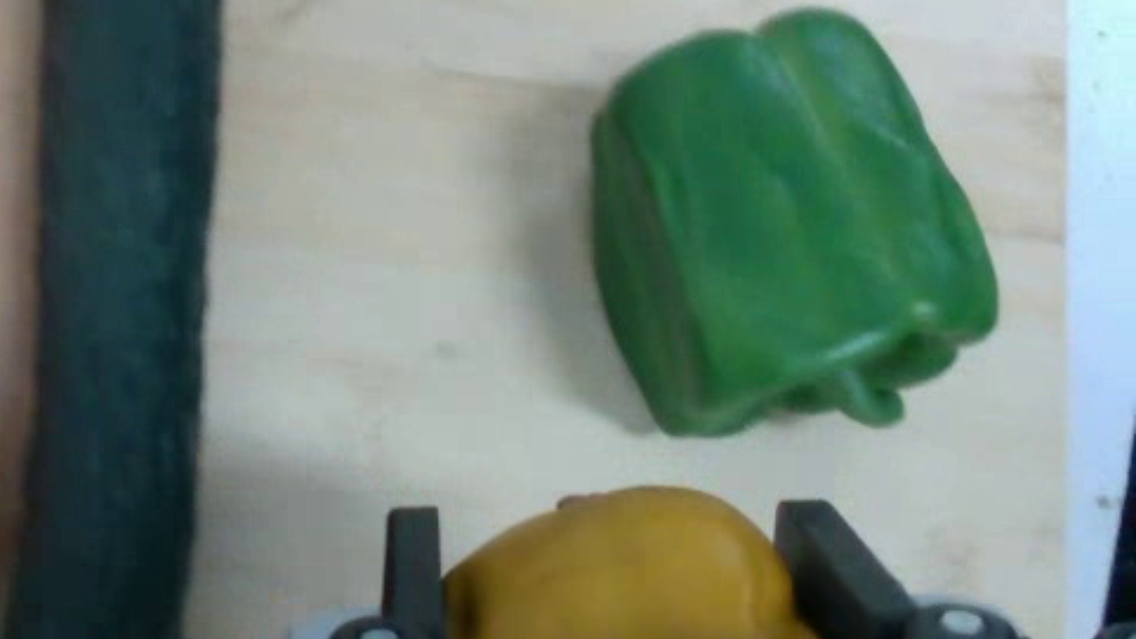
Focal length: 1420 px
To place the yellow-brown potato near (639, 633) at the dark green cucumber near (119, 298), the robot would have to move it horizontally to the left in the image.
depth from camera, the yellow-brown potato near (639, 633) vs the dark green cucumber near (119, 298): closer
The horizontal direction the dark green cucumber near (119, 298) must move in the image to reach the green bell pepper near (786, 215) is right.
The yellow-brown potato near (639, 633) is the target; the vertical direction the dark green cucumber near (119, 298) needs to travel in the image is down.
